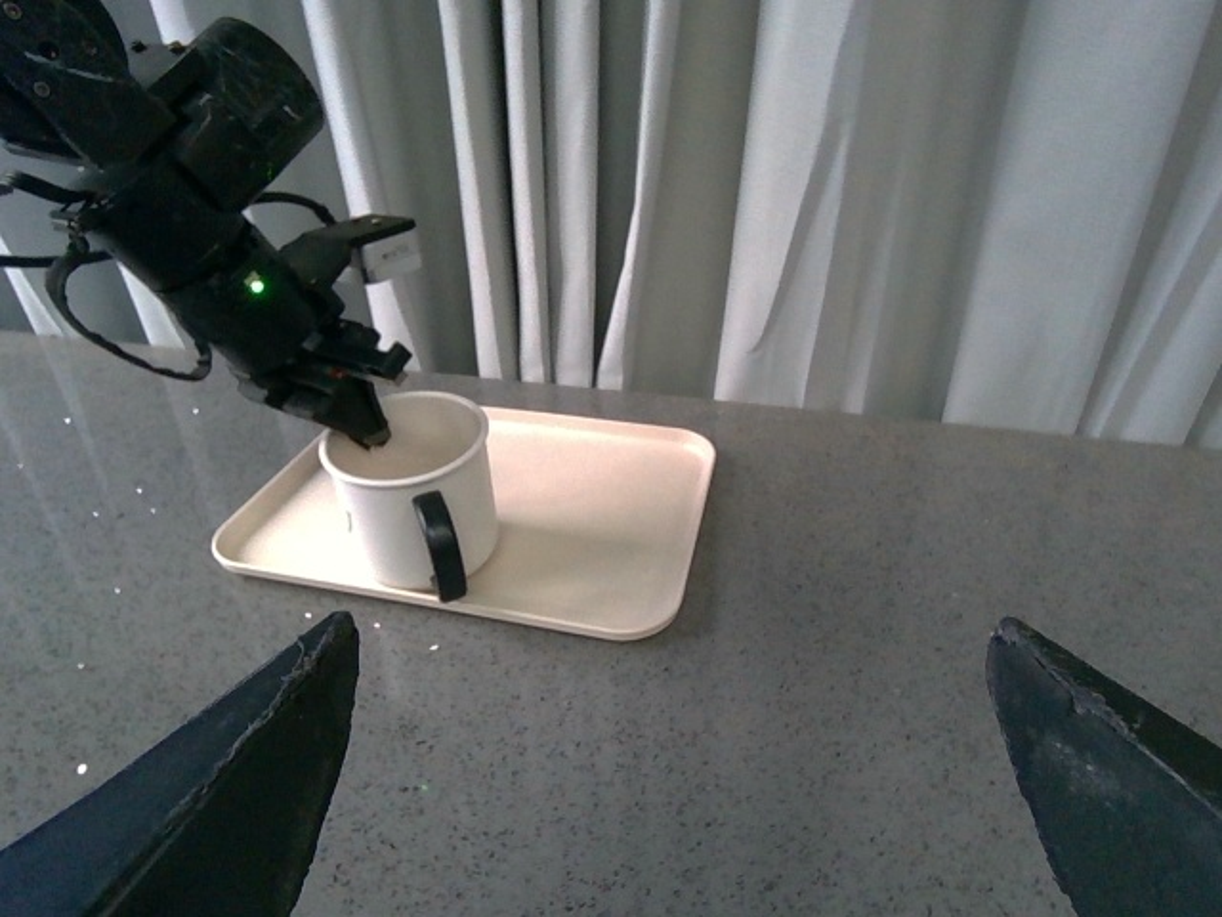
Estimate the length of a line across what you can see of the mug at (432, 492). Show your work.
Actual size: about 8.5 cm
Edge pixels: (352, 528), (489, 468)
Apparent size = sqrt((489 - 352)^2 + (528 - 468)^2) = 150 px
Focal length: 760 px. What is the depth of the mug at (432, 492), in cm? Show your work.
Depth = focal length * actual size / apparent size = 760 * 8.5 / 150 = 43.1 cm
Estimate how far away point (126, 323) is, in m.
0.805
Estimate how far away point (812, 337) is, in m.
0.601
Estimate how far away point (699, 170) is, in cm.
57.7
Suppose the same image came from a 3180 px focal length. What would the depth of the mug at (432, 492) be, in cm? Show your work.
Depth = focal length * actual size / apparent size = 3180 * 8.5 / 150 = 180.2 cm
